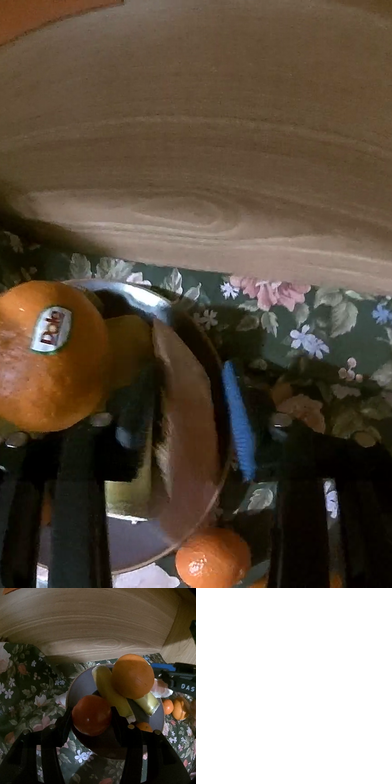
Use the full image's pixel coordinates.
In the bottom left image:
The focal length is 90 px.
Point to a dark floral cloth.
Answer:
(6,684)

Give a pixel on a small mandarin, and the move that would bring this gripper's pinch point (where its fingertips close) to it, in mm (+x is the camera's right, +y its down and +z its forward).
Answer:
(143, 726), offset (78, 26, -13)

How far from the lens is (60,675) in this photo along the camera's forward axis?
6.17 inches

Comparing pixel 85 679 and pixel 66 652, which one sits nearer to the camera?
pixel 85 679

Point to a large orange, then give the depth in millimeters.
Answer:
(133, 676), 104 millimeters

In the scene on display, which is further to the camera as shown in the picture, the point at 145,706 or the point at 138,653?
the point at 138,653

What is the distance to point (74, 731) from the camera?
0.353ft

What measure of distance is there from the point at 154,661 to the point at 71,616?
0.309 meters

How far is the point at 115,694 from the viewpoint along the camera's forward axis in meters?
0.136

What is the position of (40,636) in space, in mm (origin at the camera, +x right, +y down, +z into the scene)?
(-111, -98, 137)

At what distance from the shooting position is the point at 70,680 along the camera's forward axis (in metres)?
0.183

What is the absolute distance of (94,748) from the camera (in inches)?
3.99

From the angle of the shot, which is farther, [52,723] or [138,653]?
[138,653]

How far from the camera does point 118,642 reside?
235 millimetres

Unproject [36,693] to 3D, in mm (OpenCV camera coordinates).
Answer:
(-110, 14, 139)

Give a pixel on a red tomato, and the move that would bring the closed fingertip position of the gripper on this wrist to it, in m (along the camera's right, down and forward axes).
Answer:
(91,715), offset (0.002, -0.005, -0.041)

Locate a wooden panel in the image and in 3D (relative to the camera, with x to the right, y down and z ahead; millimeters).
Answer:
(86,627), at (-23, -123, 166)

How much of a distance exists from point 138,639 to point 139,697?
22.1 cm

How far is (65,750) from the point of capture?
0.105m

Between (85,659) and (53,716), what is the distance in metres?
0.159

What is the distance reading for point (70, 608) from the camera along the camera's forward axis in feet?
0.393

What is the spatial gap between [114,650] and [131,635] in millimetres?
73

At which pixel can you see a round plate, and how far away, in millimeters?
(80, 684), 164 millimeters
